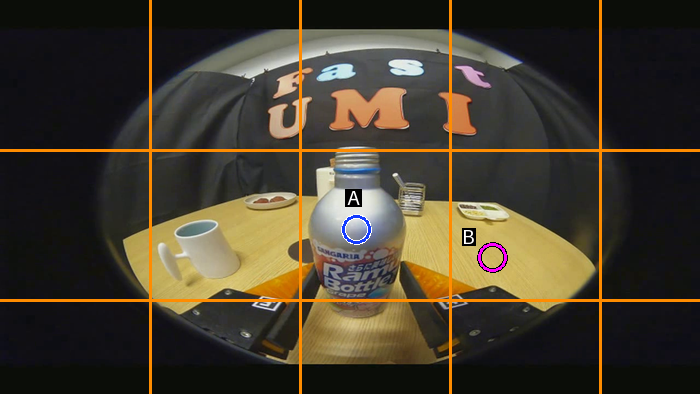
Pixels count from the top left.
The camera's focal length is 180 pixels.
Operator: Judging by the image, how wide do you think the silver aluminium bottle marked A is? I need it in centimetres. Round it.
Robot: Somewhere near 6 cm.
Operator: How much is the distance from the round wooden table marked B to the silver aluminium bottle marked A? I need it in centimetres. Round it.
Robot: Looks like 28 cm.
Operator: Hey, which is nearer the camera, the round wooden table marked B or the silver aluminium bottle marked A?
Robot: the silver aluminium bottle
